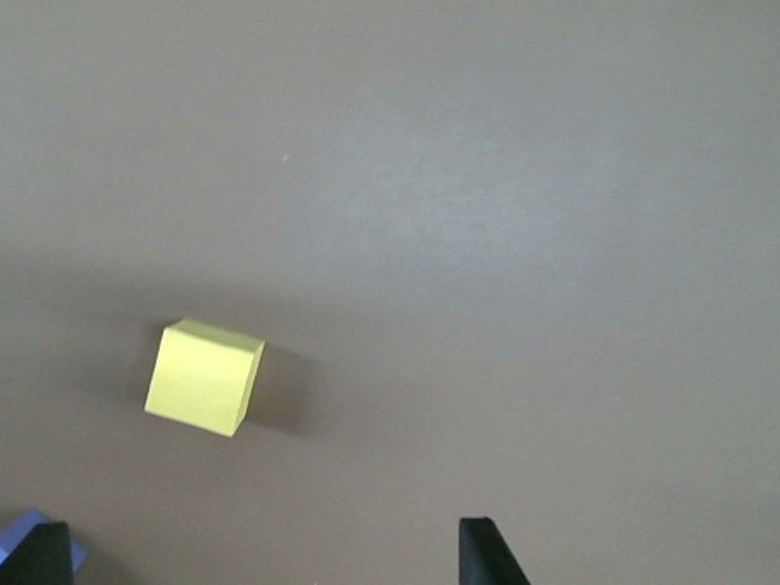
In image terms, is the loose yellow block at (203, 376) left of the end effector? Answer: yes
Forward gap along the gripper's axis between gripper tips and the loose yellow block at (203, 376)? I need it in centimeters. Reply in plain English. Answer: Approx. 27.9 cm.
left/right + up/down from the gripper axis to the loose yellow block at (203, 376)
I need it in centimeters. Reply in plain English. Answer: Move the gripper 5.9 cm to the left and 3.2 cm down.
